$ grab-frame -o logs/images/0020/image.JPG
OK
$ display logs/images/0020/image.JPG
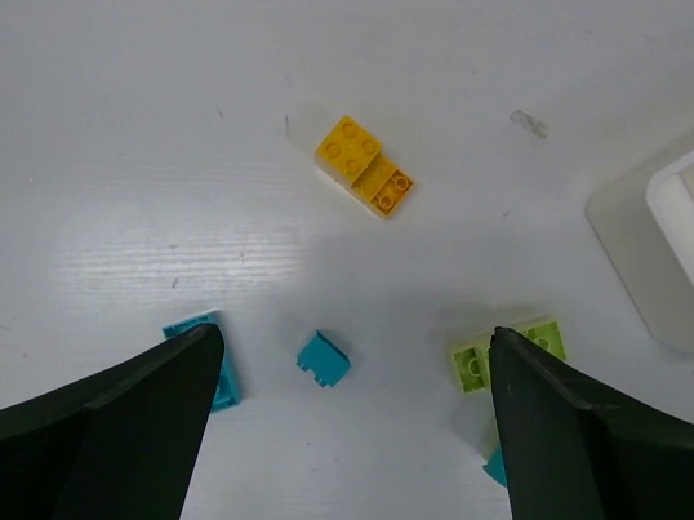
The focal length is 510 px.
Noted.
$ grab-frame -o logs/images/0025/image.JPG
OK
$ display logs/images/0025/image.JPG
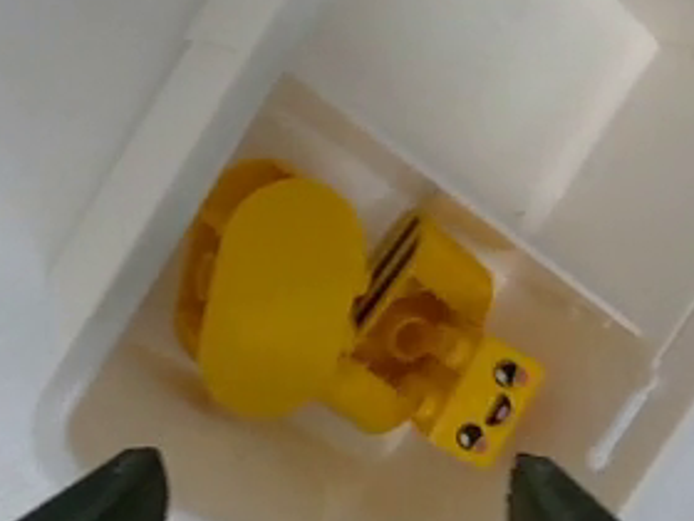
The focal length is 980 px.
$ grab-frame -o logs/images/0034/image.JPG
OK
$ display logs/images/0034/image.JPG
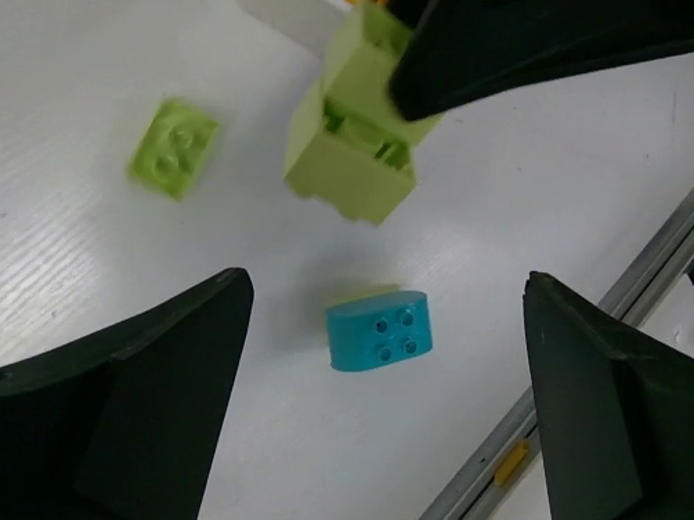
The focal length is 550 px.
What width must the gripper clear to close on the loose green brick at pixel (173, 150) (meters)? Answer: Roughly 0.033 m.
